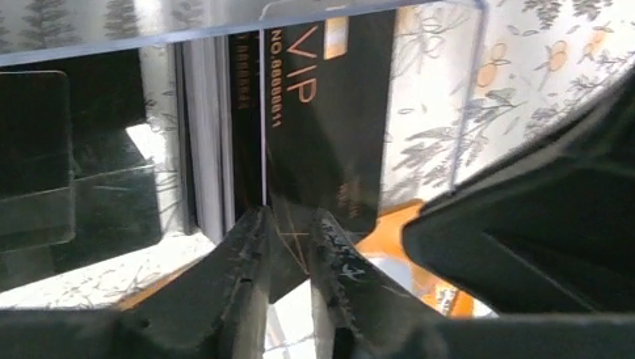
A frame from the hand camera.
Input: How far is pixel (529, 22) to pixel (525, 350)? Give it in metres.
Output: 0.239 m
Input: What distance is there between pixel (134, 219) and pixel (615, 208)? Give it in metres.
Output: 0.137 m
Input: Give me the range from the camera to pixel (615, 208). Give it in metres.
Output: 0.108 m
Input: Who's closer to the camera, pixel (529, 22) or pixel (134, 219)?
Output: Pixel (134, 219)
